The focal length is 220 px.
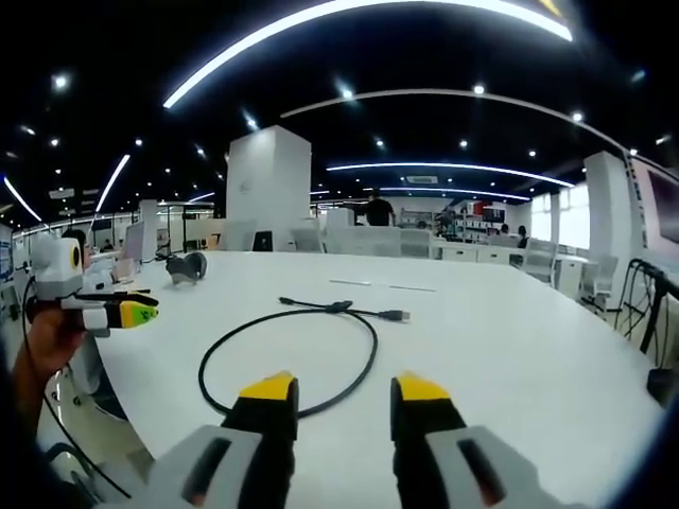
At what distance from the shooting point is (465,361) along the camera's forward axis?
22.8 centimetres

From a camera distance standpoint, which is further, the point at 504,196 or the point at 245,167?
the point at 504,196

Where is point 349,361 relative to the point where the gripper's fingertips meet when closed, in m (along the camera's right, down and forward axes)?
(-0.002, 0.050, 0.122)

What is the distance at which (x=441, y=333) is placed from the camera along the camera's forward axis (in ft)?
1.011

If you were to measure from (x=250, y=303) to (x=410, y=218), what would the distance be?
19.528 feet

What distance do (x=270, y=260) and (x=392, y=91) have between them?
100.36 inches

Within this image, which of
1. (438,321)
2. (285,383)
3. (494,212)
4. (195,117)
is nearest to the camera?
(285,383)

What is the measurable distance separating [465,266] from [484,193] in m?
6.033

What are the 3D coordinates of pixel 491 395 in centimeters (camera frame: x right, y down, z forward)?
(14.9, 12.2, 16.1)

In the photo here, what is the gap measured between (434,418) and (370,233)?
1310 mm

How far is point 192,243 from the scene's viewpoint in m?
6.030

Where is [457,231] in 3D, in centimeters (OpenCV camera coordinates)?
(318.3, -110.1, 548.7)

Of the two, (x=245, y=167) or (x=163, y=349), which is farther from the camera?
(x=245, y=167)

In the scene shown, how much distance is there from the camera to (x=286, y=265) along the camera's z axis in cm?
92.6

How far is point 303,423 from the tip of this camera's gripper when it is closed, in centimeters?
8.3

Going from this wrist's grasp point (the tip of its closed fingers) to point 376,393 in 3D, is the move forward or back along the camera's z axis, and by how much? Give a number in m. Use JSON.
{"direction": "forward", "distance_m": 0.061}

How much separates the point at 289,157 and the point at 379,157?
271.2 centimetres

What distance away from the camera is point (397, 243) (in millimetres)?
1307

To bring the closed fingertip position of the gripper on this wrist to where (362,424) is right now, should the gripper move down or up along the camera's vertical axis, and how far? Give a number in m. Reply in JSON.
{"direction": "down", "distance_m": 0.068}

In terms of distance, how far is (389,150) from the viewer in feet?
14.674

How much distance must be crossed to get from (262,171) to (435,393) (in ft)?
11.260

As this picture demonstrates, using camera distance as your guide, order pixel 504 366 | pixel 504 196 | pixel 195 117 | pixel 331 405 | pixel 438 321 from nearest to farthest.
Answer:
pixel 331 405
pixel 504 366
pixel 438 321
pixel 195 117
pixel 504 196

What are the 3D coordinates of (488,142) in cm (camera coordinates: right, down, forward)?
(295.2, -259.8, 322.1)

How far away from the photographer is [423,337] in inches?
11.82

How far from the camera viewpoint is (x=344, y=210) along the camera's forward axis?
2717mm

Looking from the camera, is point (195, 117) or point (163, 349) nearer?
point (163, 349)

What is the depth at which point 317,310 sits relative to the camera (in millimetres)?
406
